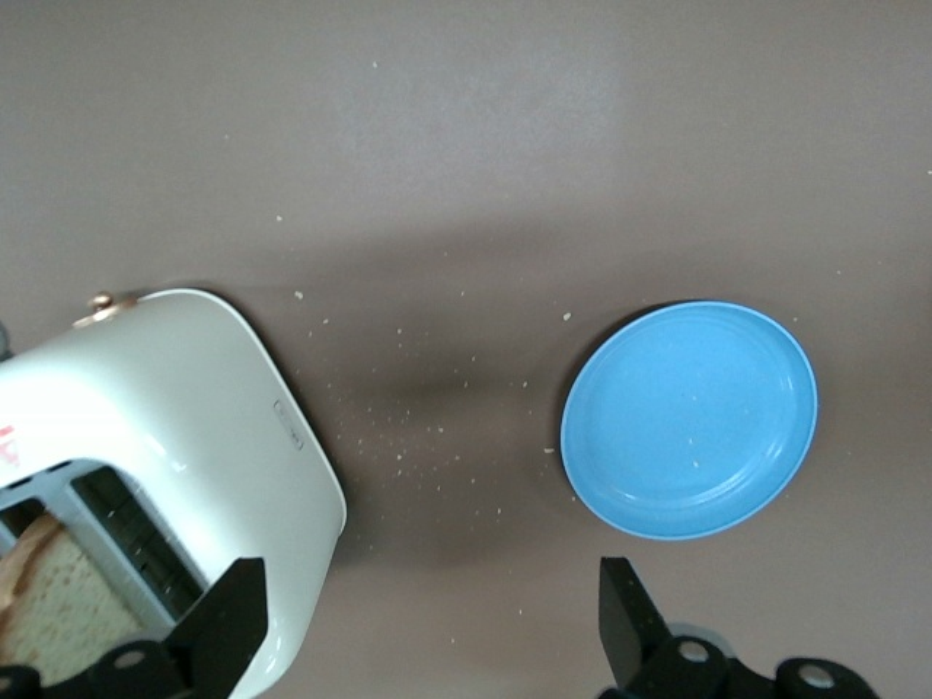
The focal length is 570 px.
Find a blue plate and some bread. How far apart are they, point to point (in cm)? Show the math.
Blue plate: at (690, 411), depth ≈ 44.5 cm
Bread: at (63, 618), depth ≈ 26.9 cm
Offset in the image plane ≈ 37.9 cm
Depth offset = 44.5 - 26.9 = 17.6 cm
Distance = sqrt(offset in the image plane^2 + depth offset^2) = sqrt(37.9^2 + 17.6^2) = 41.8 cm
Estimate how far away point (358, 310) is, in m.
0.415
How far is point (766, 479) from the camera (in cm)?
45.4
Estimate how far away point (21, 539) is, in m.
0.264
